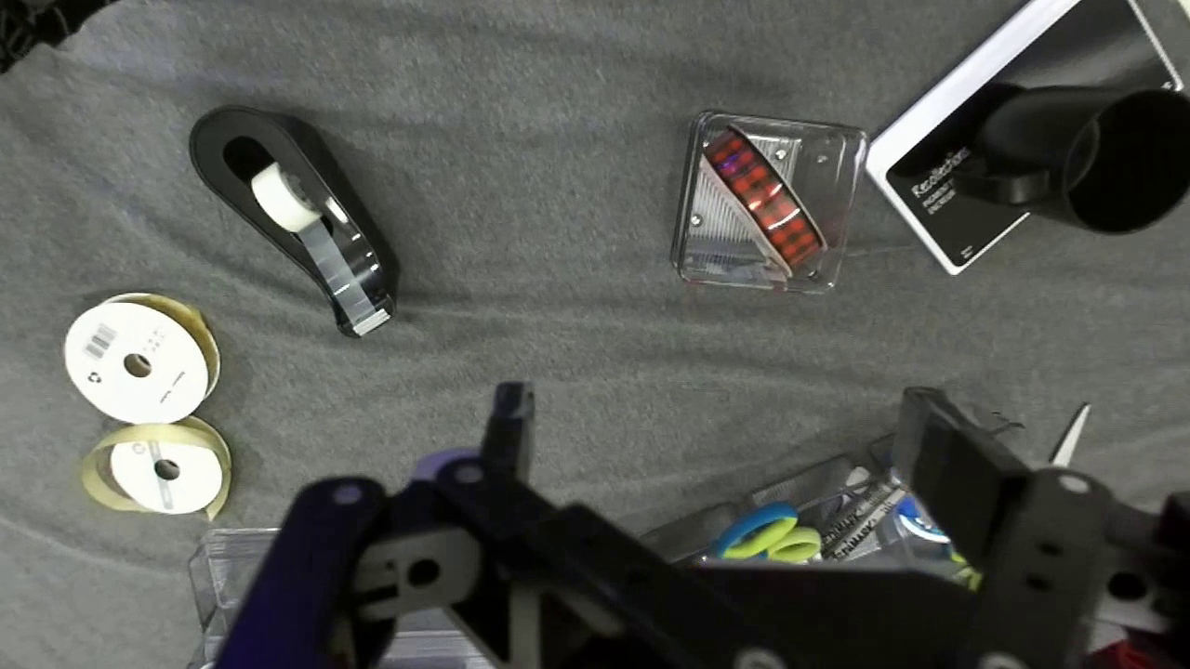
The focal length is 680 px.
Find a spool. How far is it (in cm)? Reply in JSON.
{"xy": [138, 349], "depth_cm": 50.4}
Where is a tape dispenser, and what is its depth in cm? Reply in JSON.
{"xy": [266, 165], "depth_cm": 43.6}
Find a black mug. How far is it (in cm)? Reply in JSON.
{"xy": [1080, 151], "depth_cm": 39.6}
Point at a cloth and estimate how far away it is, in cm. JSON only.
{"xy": [502, 112], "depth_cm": 47.3}
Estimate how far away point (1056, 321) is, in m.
0.564
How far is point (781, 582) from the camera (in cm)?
9.3
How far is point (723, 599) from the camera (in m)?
0.078
